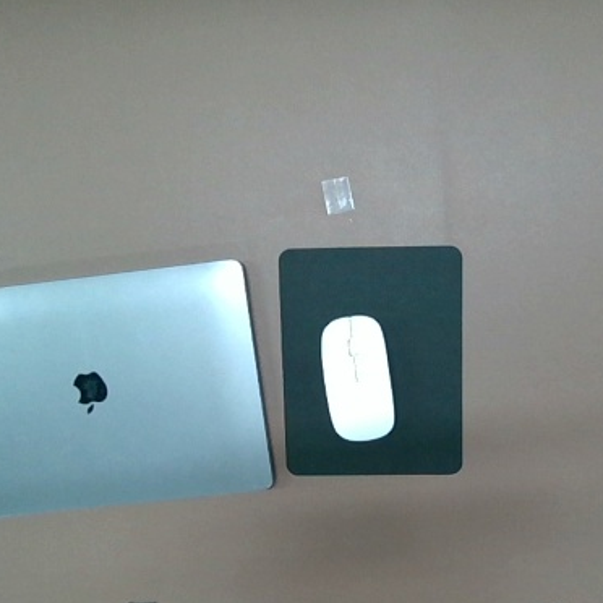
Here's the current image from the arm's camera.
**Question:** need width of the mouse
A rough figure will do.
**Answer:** About 2 inches.

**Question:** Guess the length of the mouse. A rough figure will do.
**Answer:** About 4 inches.

